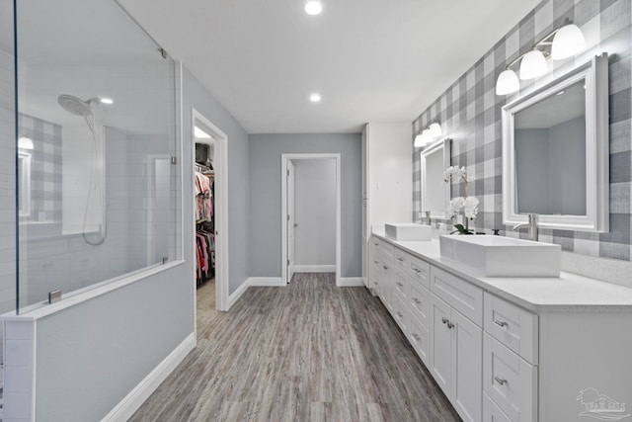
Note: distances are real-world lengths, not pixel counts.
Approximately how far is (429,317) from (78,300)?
2.03 metres

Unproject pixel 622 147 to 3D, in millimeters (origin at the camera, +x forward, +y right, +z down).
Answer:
(1274, 1332, -275)

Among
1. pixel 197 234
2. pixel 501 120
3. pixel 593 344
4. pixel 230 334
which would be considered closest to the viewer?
pixel 593 344

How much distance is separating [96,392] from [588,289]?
2.34 meters

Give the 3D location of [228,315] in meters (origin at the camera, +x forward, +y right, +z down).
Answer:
(3.40, -1.01, 1.21)

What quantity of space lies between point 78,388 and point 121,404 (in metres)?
0.39

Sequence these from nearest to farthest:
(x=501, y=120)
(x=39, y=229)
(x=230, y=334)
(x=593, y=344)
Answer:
(x=593, y=344)
(x=39, y=229)
(x=501, y=120)
(x=230, y=334)

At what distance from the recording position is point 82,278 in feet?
4.88

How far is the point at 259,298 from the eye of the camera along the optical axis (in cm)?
404

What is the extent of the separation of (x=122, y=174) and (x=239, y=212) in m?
2.40

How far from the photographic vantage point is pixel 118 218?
1.75 meters

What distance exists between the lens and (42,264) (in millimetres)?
1274

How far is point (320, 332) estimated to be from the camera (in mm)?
2910

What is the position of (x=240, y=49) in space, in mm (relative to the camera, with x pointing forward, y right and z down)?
(2234, -576, -1226)

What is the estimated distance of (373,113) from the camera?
373cm

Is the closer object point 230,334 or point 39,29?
point 39,29

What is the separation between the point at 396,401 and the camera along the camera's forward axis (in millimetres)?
1858

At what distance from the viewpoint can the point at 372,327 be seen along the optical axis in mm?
3021

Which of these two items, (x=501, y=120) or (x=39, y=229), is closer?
(x=39, y=229)

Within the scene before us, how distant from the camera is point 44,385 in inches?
48.4

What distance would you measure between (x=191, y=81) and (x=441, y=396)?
3112 millimetres

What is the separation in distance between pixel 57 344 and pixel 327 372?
5.40 feet

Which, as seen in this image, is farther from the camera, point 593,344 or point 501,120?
point 501,120
